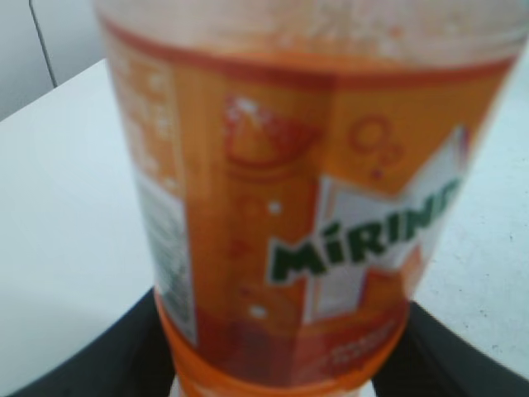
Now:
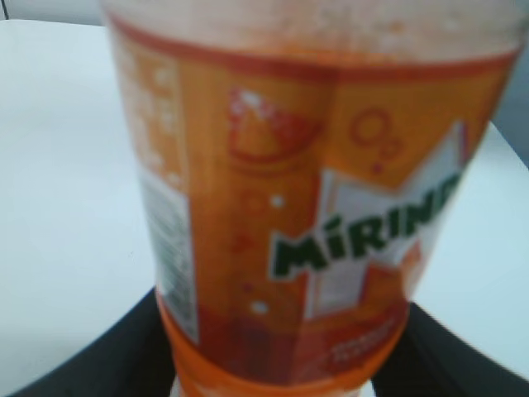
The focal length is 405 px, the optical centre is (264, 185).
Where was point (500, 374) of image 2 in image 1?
on the gripper
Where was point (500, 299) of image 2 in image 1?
out of view
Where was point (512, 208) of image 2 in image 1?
out of view
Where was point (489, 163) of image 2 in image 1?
out of view
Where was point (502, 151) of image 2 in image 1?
out of view
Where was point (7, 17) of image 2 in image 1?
out of view
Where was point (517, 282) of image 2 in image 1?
out of view
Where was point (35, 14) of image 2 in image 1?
out of view
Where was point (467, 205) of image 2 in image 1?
out of view
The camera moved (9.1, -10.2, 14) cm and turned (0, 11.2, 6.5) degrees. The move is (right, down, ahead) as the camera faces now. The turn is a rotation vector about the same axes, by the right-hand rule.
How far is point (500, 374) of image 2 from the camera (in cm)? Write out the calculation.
In image 1: it moves with the camera, so can't triangulate
Estimated depth ≈ 7.2 cm
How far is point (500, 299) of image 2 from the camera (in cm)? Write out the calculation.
In image 1: out of view, so can't triangulate
Estimated depth ≈ 22.0 cm
